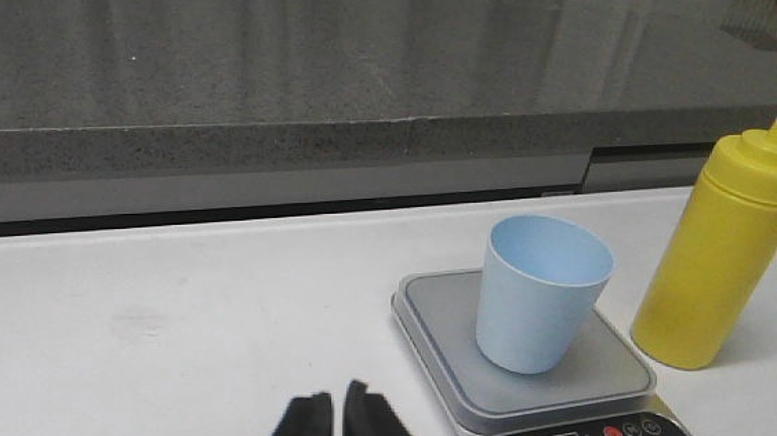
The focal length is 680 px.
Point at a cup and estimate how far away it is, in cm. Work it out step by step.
Location: (548, 268)
Edge pixels: (495, 364), (567, 220)
Span in the image = √((567 − 495)² + (364 − 220)²) = 161 px
Actual span ≈ 10.2 cm
Distance from the camera = focal length × actual span / span in the image = 680 × 10.2 / 161 = 43.1 cm
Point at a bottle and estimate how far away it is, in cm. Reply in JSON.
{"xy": [719, 251], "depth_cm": 46.0}
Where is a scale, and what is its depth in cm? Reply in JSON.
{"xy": [581, 431], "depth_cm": 42.5}
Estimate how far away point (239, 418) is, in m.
0.438
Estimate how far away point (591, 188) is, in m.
0.744
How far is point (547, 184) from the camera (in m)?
0.724
